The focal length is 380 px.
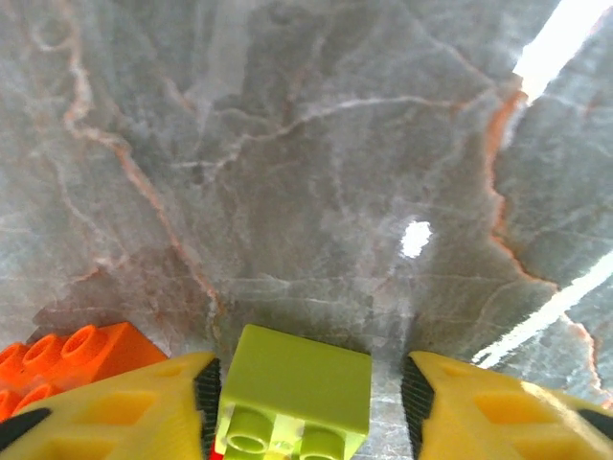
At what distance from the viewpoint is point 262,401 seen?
76 millimetres

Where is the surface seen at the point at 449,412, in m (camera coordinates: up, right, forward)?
(-0.033, 0.024, 0.065)

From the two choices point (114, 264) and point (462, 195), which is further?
point (114, 264)

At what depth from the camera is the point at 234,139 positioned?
60mm

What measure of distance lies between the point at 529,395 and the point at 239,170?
0.216 ft

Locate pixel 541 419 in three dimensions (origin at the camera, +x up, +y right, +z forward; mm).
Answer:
(-33, 39, 63)

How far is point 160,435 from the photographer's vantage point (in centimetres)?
5.8

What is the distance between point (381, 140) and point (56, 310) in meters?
0.099

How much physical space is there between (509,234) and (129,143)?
66mm

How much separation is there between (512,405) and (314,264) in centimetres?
4.6

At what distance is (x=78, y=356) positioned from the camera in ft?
0.294

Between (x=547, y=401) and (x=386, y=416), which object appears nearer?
(x=547, y=401)

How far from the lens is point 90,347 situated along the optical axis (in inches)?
3.58

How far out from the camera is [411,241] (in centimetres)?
6.7

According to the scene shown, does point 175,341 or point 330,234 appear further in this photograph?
point 175,341

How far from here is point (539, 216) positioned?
60mm

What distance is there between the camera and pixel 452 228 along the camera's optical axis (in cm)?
6.4

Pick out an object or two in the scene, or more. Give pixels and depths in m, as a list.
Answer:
- tabletop (316, 144): 0.058 m
- lime brick (297, 395): 0.078 m
